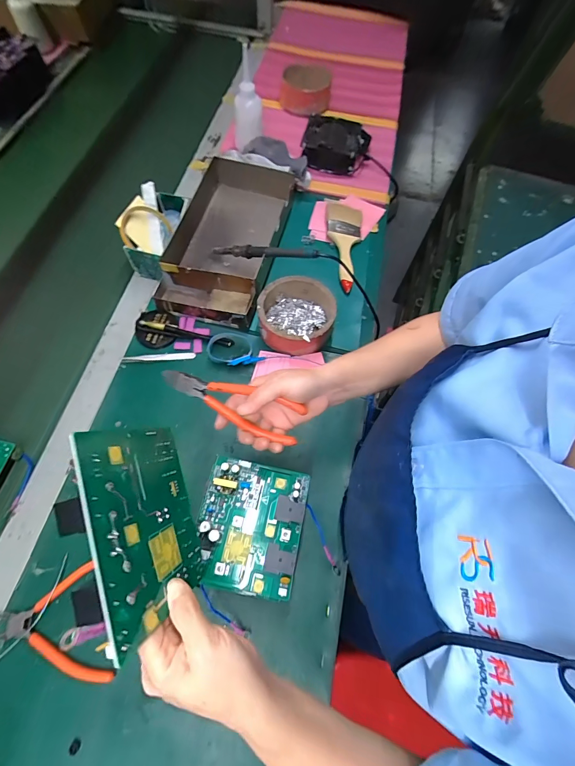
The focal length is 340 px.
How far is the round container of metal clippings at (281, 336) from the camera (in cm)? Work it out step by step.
Edges: (256, 310), (337, 310)
True size across the line of sight ≈ 13.2 cm
Size in pixels = 337 - 256 = 81 px
Distance from the camera = focal length × true size / size in pixels = 340 × 13.2 / 81 = 55.4 cm
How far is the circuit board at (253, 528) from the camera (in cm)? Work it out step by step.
Edges: (261, 465), (238, 594)
True size across the line of sight ≈ 14.6 cm
Size in pixels = √((261 - 238)² + (594 - 465)²) = 131 px
Distance from the camera = focal length × true size / size in pixels = 340 × 14.6 / 131 = 37.9 cm
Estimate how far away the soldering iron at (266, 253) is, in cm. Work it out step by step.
Edges: (212, 251), (319, 252)
True size across the line of sight ≈ 17.8 cm
Size in pixels = √((319 - 212)² + (252 - 251)²) = 107 px
Distance from the camera = focal length × true size / size in pixels = 340 × 17.8 / 107 = 56.6 cm
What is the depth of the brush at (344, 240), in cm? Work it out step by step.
Edges: (344, 204), (344, 292)
True size across the line of sight ≈ 16.8 cm
Size in pixels = 292 - 204 = 88 px
Distance from the camera = focal length × true size / size in pixels = 340 × 16.8 / 88 = 64.9 cm
